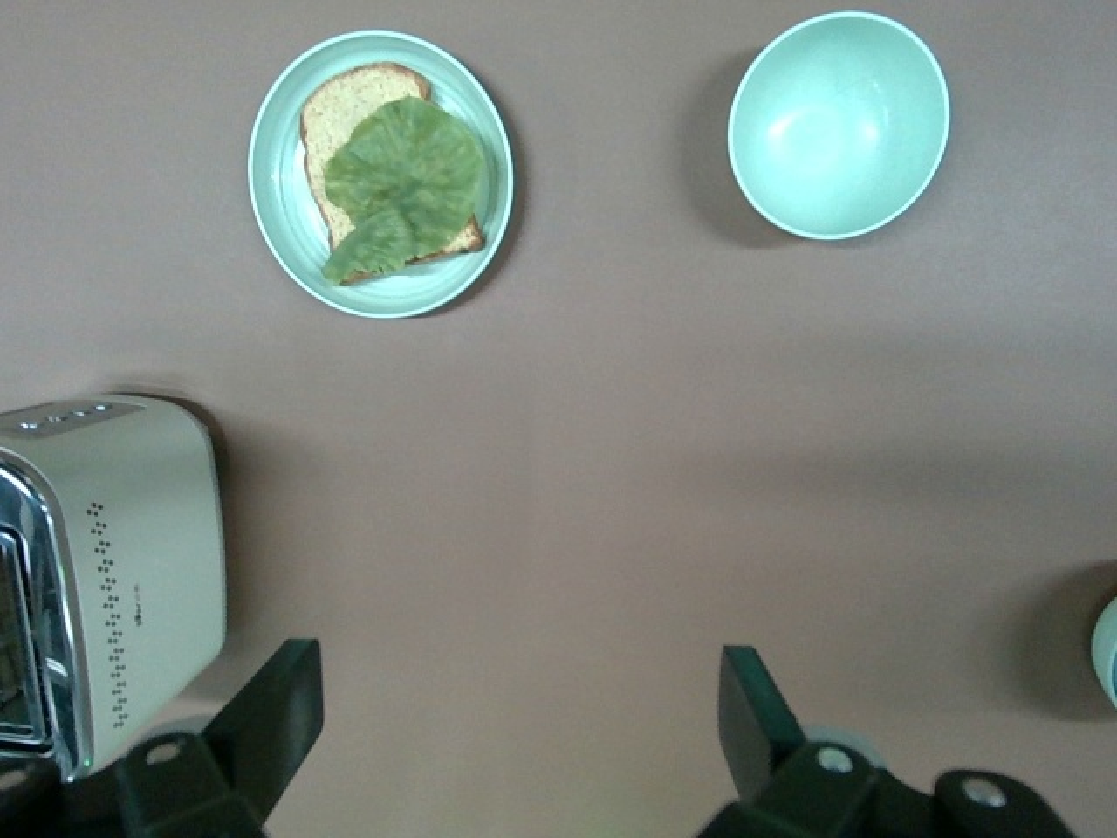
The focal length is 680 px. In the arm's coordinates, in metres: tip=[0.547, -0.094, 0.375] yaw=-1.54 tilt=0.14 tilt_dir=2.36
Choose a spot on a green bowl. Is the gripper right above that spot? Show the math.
Green bowl: pixel (840, 117)
Going straight down, the gripper lands at: (601, 415)
Error right in the picture ≈ 0.168 m
Error up in the picture ≈ 0.209 m
Picture right, in the arm's axes = (cos(yaw), sin(yaw)) = (cos(-1.54), sin(-1.54)) = (0.031, -1.000)
Picture up, in the arm's axes = (-sin(yaw), cos(yaw)) = (1.000, 0.031)
Move = error right · picture right + error up · picture up = 0.168 · (0.031, -1.000) + 0.209 · (1.000, 0.031) = (0.214, -0.162) m
Target = tip + move = (0.547, -0.094) + (0.214, -0.162) = (0.761, -0.256) m
Distance to move = √(0.214² + (-0.162)²) = 0.268 m
Lined up (within 0.02 m)? 0.268 ≥ 0.02, so no
